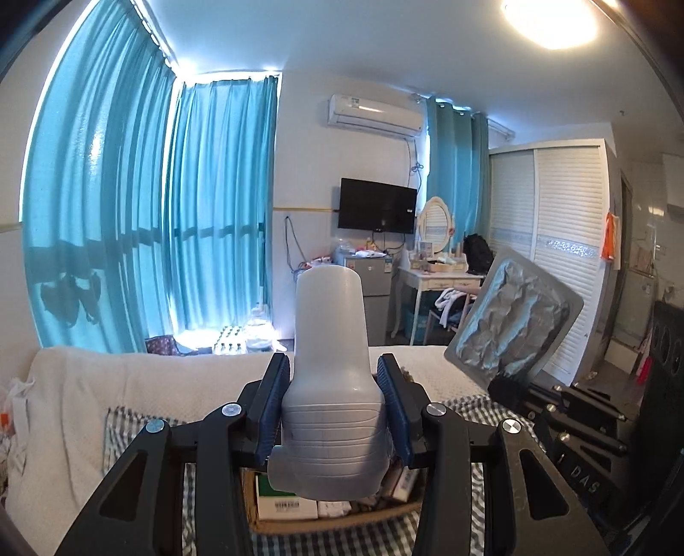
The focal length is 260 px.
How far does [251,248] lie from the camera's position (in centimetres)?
210.1

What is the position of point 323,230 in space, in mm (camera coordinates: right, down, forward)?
(-71, -510, 2115)

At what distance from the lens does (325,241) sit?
84.28 inches

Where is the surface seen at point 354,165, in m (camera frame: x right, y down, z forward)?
(0.188, -1.060, 2.008)

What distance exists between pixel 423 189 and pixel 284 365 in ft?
8.006

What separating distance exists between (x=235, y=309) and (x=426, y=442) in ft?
7.559

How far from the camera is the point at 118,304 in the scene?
103.5 cm

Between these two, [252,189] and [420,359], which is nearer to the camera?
[420,359]

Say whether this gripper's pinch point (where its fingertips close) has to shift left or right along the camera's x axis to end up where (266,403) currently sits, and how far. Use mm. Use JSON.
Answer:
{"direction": "left", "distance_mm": 24}

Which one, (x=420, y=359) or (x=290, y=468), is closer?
(x=290, y=468)

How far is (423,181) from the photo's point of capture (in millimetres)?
2167

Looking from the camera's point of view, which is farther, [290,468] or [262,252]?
[262,252]

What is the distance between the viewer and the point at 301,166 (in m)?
1.933

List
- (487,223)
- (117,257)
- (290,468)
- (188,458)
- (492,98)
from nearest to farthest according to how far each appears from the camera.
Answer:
(188,458) < (290,468) < (117,257) < (492,98) < (487,223)

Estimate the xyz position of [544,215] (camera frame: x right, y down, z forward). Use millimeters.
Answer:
(1851, -679, 1663)

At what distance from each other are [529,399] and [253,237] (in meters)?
2.174

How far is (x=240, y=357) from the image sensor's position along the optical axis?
66.6cm

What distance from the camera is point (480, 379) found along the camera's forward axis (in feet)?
0.533

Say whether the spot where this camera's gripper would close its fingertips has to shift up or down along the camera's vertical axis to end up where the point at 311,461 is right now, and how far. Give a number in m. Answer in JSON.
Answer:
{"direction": "down", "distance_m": 0.028}

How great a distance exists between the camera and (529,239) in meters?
1.881

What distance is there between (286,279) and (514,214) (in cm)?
223.9

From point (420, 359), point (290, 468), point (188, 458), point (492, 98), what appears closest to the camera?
point (188, 458)

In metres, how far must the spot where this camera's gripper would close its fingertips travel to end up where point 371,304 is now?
1.880

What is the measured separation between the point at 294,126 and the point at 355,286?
219.5 centimetres

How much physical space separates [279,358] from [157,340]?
6.383 ft

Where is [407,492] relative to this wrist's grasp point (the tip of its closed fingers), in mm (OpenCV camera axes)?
(108, 252, 157)

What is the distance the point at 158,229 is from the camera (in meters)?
1.676
